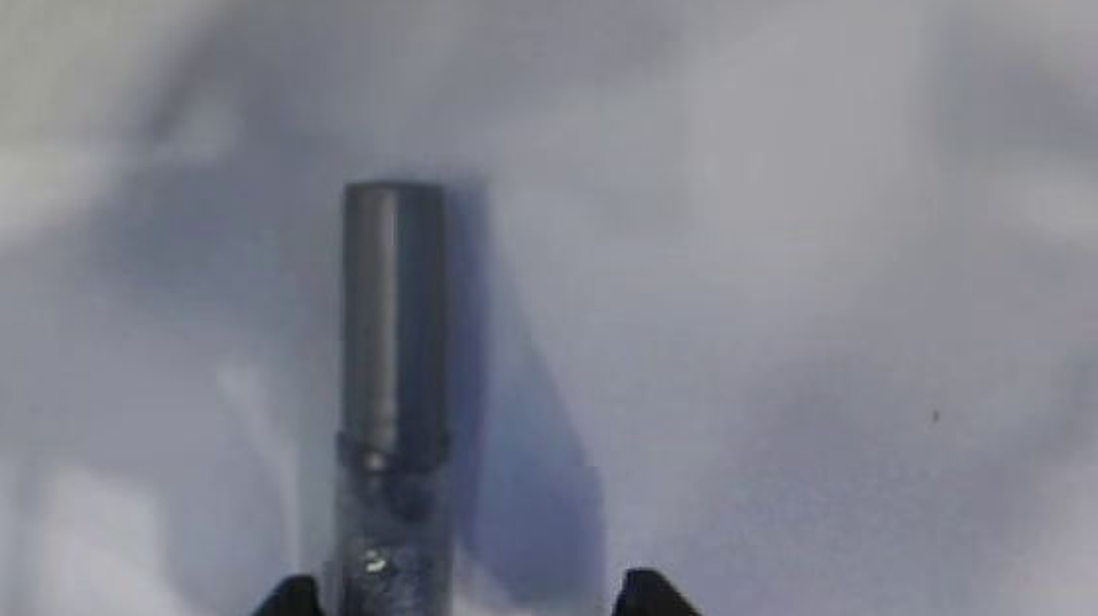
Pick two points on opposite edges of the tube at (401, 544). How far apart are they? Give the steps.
Physical size ≈ 1.5 cm
Edges: (337, 544), (451, 544)
Apparent size = 451 − 337 = 114 px
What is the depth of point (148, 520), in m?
0.125
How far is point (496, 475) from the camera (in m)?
0.123
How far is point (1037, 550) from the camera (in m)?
0.126
